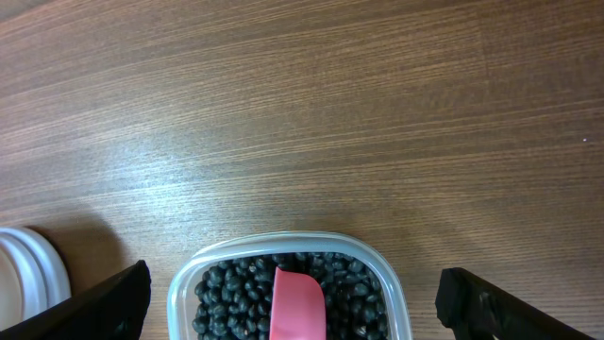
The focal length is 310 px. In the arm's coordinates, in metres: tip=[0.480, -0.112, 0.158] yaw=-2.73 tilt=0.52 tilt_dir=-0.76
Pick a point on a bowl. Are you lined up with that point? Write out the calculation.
Bowl: at (286, 241)
Spot straight below the gripper: (333, 233)
Offset right in the picture ≈ -0.030 m
Offset up in the picture ≈ -0.006 m
Picture right, in the arm's axes = (cos(yaw), sin(yaw)) = (cos(-2.73), sin(-2.73)) = (-0.916, -0.400)
Picture up, in the arm's axes = (-sin(yaw), cos(yaw)) = (0.400, -0.916)
Move = offset right × picture right + offset up × picture up = -0.030 × (-0.916, -0.400) + (-0.006) × (0.400, -0.916) = (0.025, 0.017) m
New position = tip + move = (0.480, -0.112) + (0.025, 0.017) = (0.505, -0.095) m
Distance to move = √(0.025² + 0.017²) = 0.030 m
Lined up (within 0.02 m)? 0.030 ≥ 0.02, so no
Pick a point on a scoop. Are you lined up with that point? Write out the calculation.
Scoop: at (298, 300)
Spot straight below the gripper: (333, 233)
Offset right in the picture ≈ -0.020 m
Offset up in the picture ≈ -0.040 m
Picture right, in the arm's axes = (cos(yaw), sin(yaw)) = (cos(-2.73), sin(-2.73)) = (-0.916, -0.400)
Picture up, in the arm's axes = (-sin(yaw), cos(yaw)) = (0.400, -0.916)
Move = offset right × picture right + offset up × picture up = -0.020 × (-0.916, -0.400) + (-0.040) × (0.400, -0.916) = (0.002, 0.045) m
New position = tip + move = (0.480, -0.112) + (0.002, 0.045) = (0.482, -0.067) m
Distance to move = √(0.002² + 0.045²) = 0.045 m
Lined up (within 0.02 m)? 0.045 ≥ 0.02, so no
